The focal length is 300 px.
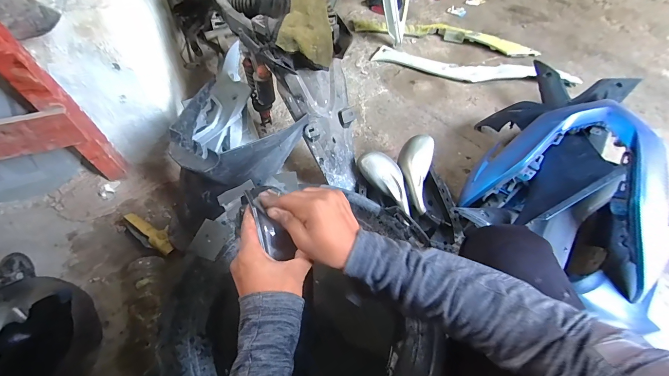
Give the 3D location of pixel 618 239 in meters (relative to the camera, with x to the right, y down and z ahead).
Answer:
(0.652, 0.119, 0.680)

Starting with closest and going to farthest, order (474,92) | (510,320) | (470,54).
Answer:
(510,320)
(474,92)
(470,54)

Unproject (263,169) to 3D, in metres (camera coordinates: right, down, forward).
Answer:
(-0.177, -0.046, 0.734)

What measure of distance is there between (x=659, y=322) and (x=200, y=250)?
3.698 feet

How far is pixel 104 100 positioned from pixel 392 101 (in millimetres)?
906

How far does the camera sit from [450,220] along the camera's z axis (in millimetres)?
812

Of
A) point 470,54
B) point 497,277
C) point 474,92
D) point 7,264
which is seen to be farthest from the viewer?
point 470,54

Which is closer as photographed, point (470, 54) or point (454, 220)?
point (454, 220)

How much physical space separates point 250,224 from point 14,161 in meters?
0.85

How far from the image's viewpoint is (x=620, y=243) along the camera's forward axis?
676mm

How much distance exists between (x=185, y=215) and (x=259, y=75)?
0.43 m

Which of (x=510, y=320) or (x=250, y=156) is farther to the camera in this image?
(x=250, y=156)

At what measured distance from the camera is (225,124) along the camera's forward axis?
0.91m

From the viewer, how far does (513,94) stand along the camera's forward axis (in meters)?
1.14

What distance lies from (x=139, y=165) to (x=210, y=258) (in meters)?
0.53

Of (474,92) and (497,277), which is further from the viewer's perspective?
(474,92)

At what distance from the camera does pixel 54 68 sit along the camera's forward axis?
2.127 feet

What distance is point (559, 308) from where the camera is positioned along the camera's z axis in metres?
0.29

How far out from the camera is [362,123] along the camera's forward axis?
1079 millimetres

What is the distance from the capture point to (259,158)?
71.4 cm

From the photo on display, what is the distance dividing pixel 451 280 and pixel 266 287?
19.6 cm

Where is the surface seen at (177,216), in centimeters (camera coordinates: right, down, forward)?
(-44.3, 8.1, 83.9)

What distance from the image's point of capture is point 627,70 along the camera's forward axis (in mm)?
1309
